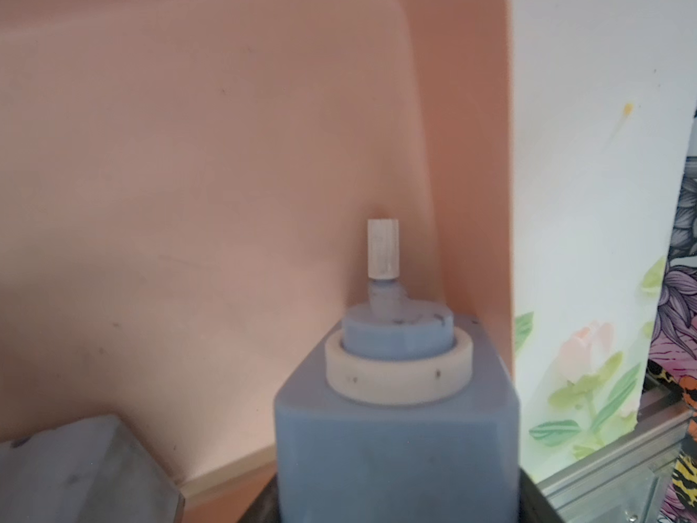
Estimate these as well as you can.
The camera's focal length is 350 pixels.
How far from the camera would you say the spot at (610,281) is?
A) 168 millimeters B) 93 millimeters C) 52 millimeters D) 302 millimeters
A
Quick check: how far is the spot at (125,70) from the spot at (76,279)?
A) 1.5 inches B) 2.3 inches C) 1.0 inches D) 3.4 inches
B
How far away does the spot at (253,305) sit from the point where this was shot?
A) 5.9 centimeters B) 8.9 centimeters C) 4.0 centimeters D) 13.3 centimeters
D
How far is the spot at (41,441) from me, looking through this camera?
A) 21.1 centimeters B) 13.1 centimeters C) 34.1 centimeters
B
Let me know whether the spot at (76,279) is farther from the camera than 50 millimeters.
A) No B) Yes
B
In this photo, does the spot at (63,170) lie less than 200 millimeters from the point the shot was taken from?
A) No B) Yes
B
